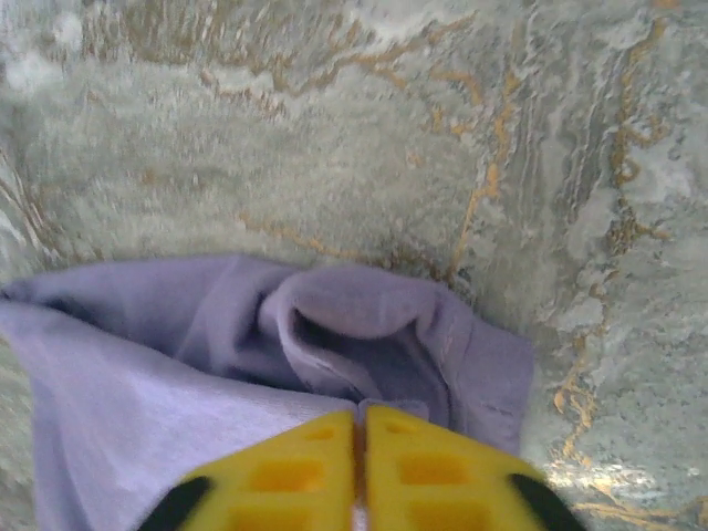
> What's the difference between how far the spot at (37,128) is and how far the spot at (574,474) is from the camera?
69 mm
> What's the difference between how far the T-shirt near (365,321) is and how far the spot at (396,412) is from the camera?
33 mm
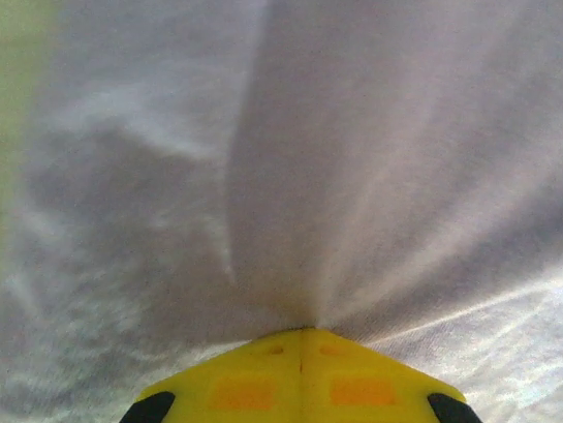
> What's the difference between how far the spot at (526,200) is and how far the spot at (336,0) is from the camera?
34 mm
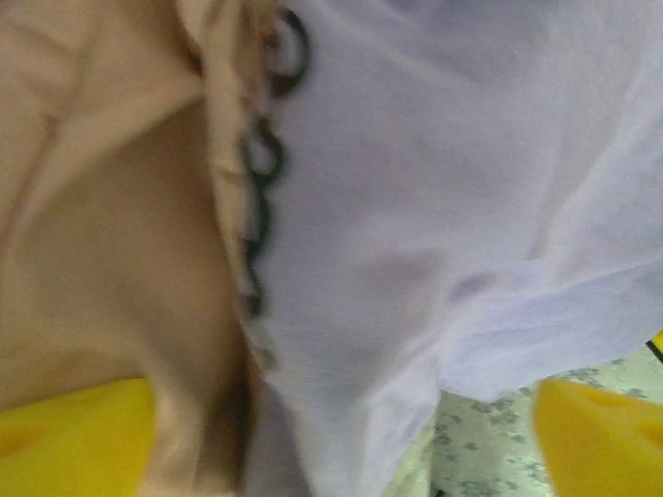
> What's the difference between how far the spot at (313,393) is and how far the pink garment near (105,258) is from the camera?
23 mm
